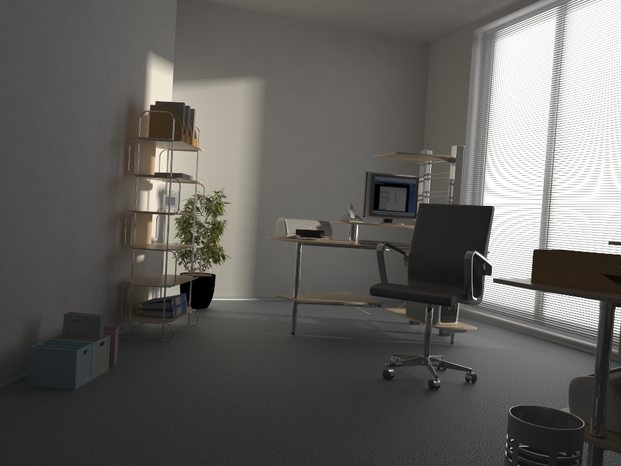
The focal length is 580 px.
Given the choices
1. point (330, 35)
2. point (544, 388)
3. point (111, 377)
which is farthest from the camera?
point (330, 35)

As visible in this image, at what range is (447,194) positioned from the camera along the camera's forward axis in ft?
20.5

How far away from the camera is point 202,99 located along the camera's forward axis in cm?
578

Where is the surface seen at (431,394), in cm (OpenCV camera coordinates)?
(65, 87, 309)

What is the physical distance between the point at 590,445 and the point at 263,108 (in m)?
4.84

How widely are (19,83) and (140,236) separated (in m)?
1.63

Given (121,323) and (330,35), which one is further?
(330,35)

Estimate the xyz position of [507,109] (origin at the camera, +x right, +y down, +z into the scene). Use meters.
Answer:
(1.88, -1.18, 5.51)

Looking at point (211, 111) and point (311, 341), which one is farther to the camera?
point (211, 111)

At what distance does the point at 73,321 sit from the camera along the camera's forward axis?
3.09 meters

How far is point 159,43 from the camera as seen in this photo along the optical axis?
4.55 m

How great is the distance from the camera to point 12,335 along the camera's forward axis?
283cm

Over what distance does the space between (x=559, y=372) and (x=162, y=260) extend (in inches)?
117

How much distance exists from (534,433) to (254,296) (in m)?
4.63

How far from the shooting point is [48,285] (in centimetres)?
314

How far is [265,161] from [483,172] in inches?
89.1

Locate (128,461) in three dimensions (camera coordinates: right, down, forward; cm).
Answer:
(-65, 82, 205)

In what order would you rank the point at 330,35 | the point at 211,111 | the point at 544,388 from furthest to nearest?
the point at 330,35 > the point at 211,111 > the point at 544,388

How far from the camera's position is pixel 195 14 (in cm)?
571

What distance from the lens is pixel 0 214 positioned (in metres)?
2.69

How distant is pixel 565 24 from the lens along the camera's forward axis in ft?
16.1

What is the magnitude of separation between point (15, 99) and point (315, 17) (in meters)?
3.93

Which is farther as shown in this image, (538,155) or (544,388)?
(538,155)
